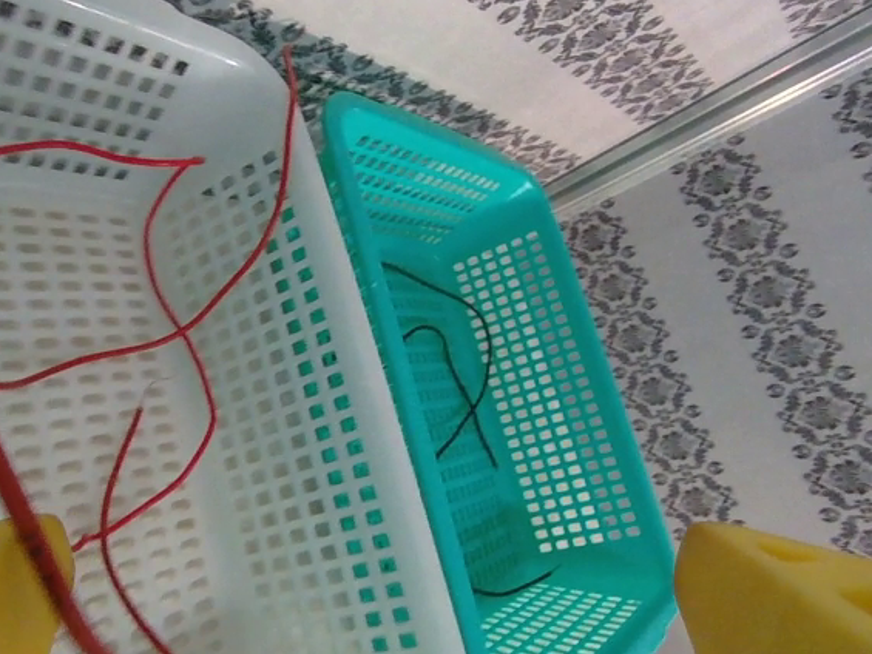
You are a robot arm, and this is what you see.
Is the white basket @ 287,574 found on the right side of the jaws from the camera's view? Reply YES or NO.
NO.
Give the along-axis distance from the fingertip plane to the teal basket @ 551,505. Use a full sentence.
Ignoring sideways offset, the teal basket @ 551,505 is ahead of the fingertips along the approach axis by 11.9 inches.
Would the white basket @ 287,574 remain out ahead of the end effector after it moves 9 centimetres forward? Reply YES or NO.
YES.
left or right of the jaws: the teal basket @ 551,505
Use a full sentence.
To line up with the teal basket @ 551,505, the gripper must shift right.
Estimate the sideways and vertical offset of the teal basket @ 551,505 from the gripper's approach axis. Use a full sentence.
Aligning the claw with the teal basket @ 551,505 in gripper coordinates takes 5.6 inches to the right and 10.4 inches down.
